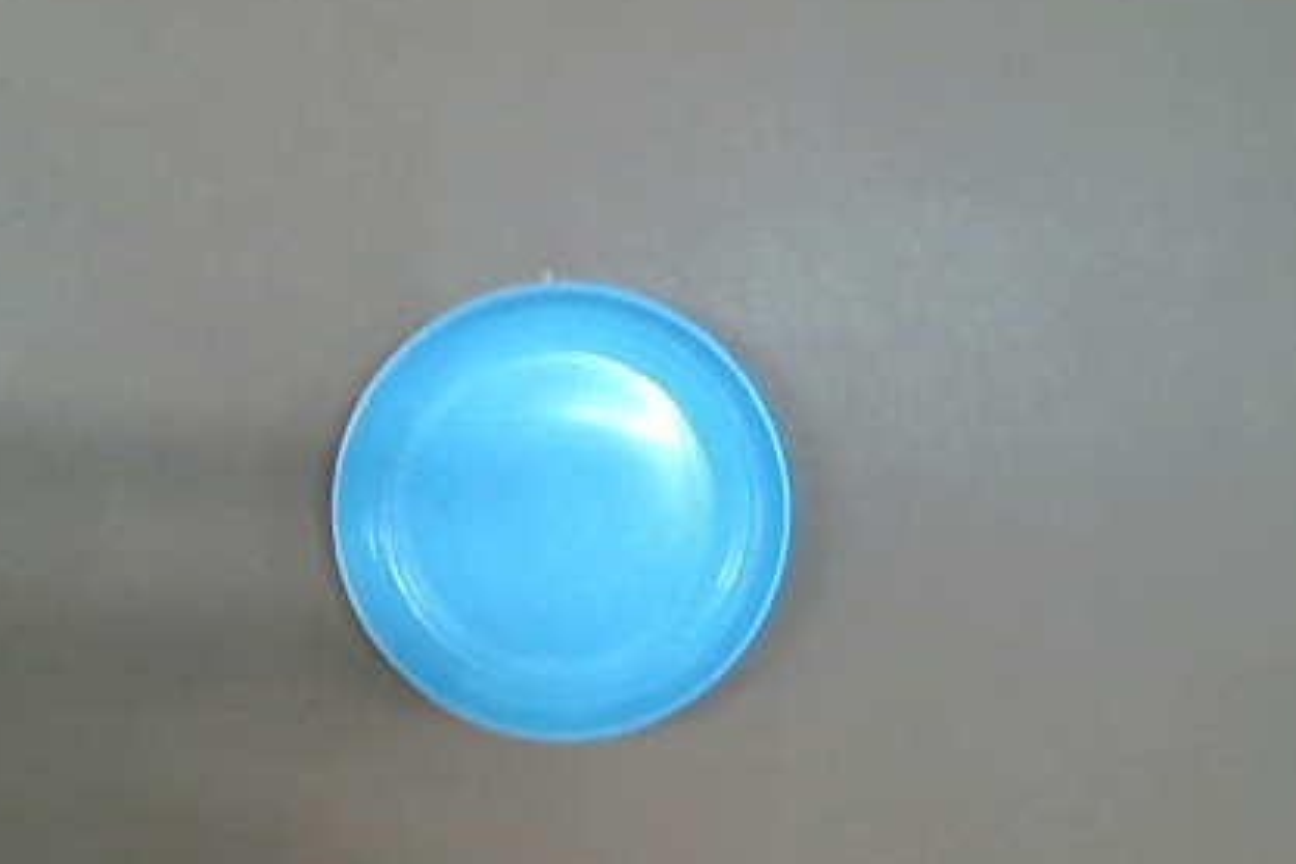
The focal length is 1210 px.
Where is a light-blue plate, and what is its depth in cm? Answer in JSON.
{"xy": [557, 470], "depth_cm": 52.9}
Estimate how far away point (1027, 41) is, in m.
0.52
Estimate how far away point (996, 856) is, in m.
0.55
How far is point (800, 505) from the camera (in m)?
0.54
